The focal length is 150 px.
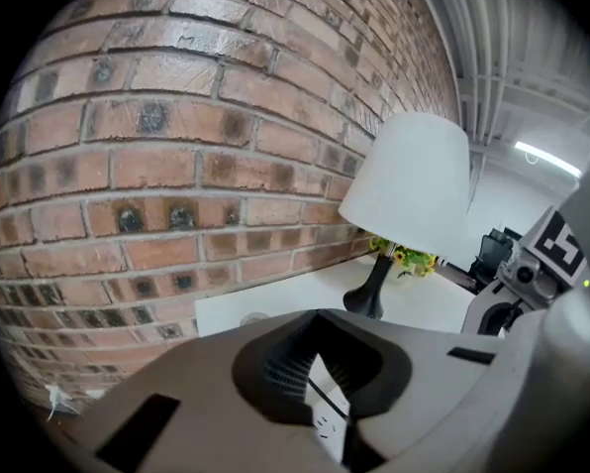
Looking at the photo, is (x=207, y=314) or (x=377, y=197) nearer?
(x=377, y=197)

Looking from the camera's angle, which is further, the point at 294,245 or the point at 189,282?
the point at 294,245

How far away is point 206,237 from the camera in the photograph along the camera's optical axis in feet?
0.729

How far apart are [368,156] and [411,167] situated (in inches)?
2.84

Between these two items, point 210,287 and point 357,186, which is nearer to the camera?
point 357,186

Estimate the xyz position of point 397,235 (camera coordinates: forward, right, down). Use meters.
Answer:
(0.140, 0.110, -0.001)

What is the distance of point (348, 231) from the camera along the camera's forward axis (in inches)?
16.87

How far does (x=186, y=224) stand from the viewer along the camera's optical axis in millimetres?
198

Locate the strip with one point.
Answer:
(329, 400)

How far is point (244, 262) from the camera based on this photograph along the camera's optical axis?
0.279 metres

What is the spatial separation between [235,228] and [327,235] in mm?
230

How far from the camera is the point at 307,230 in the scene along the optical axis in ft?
1.095

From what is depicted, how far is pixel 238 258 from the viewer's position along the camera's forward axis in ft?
0.881

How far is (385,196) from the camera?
0.151m

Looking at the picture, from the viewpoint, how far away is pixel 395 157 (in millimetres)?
142

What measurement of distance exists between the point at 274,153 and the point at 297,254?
220mm

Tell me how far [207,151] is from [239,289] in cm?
25.2

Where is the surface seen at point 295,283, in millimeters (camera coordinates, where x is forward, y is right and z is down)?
(349, 0, 111)
